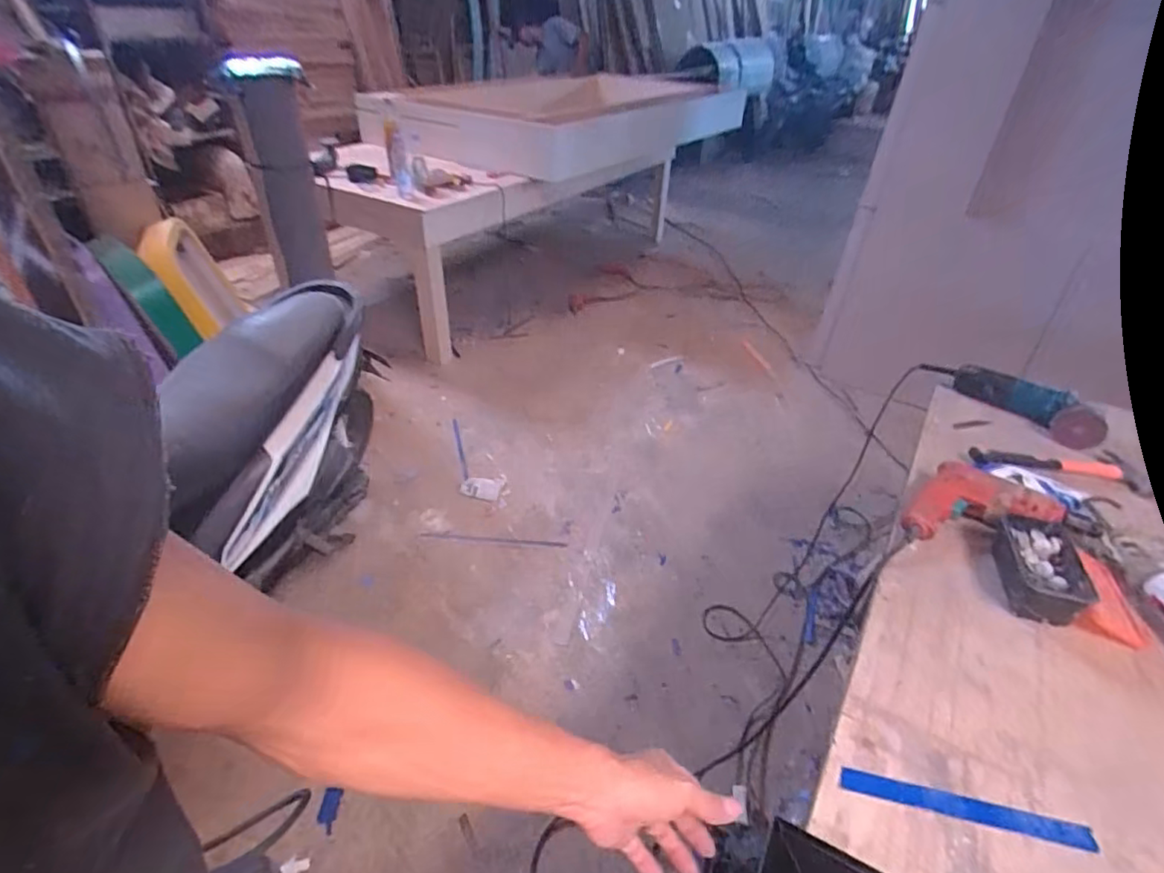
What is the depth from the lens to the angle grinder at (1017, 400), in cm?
106.3
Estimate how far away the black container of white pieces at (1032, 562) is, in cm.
76.4
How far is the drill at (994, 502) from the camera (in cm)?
85.5
